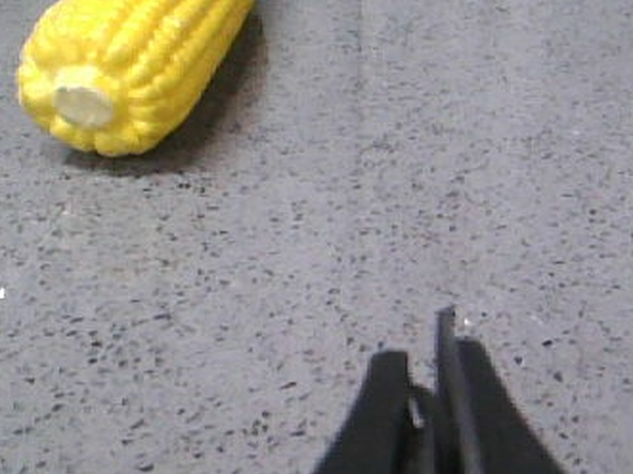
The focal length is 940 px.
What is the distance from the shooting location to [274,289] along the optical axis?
9.69 inches

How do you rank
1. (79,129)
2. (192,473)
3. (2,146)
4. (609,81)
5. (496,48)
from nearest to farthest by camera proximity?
(192,473) → (79,129) → (2,146) → (609,81) → (496,48)

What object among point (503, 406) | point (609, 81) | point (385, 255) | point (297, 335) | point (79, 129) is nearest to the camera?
point (503, 406)

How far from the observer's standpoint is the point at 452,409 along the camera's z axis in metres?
0.096

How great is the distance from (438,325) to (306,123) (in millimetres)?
115

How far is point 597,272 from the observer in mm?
249

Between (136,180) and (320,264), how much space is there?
2.81 inches

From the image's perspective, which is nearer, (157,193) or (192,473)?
(192,473)

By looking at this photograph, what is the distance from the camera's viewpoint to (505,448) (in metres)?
0.088

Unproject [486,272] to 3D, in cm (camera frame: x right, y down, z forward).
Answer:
(4.5, 1.0, 25.0)

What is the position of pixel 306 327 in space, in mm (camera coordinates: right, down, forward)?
(-2, 22, 233)

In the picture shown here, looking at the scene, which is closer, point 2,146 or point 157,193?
point 157,193

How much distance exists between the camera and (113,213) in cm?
27.8

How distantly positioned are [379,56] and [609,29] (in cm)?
10.4

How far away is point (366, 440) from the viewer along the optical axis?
0.091 meters

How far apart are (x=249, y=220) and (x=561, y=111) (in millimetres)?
124

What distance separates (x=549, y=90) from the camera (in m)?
0.340

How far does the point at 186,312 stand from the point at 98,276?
0.095 feet

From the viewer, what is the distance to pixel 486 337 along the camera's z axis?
22.9cm

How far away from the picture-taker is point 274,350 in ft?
0.745

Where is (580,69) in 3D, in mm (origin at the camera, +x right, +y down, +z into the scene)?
(103, -65, 355)

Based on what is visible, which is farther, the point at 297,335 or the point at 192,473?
the point at 297,335

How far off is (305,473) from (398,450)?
111mm
